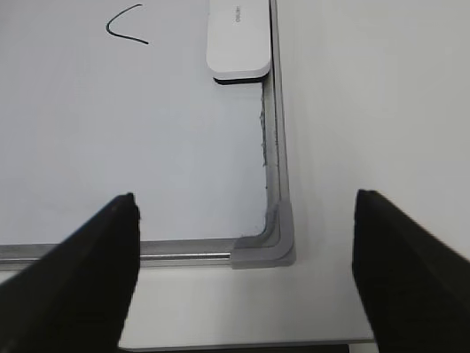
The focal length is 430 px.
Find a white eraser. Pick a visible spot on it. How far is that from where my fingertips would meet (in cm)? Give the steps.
Where the fingertips would meet: pixel (244, 221), depth ≈ 12.1 cm
White eraser: pixel (239, 52), depth ≈ 42.5 cm
Forward = object depth - fingertip depth = 42.5 - 12.1 = 30.4 cm
Right of the fingertips ≈ -0.7 cm
Down from the fingertips ≈ -10.1 cm
Total distance = √(forward² + right² + down²) = √(30.4² + (-0.7)² + (-10.1)²) = 32.0 cm
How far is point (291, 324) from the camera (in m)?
0.303
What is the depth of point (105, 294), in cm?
9.5
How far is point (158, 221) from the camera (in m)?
0.345
